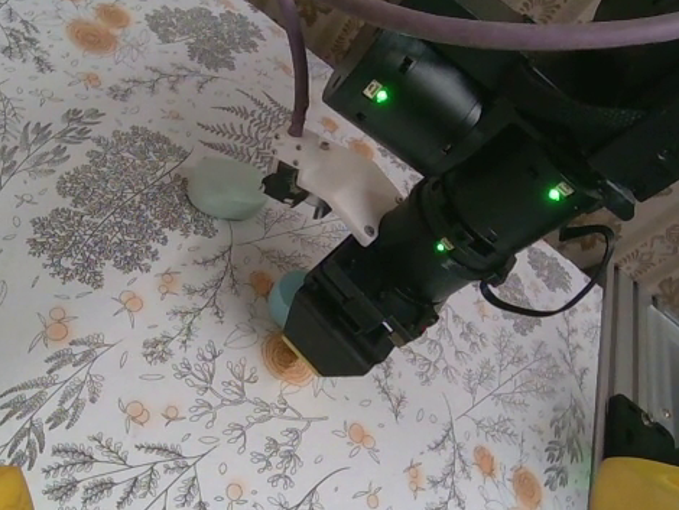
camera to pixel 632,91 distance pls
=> 203mm.
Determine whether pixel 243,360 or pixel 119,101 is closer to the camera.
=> Pixel 243,360.
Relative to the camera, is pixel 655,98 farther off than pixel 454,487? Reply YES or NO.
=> NO.
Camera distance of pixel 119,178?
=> 377mm.
